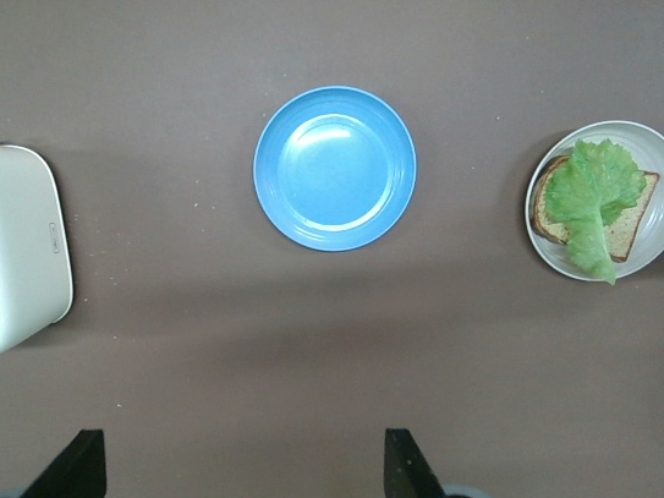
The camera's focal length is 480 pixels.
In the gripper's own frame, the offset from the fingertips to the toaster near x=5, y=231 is 10.5 inches left, 2.5 inches up and 12.7 inches forward.
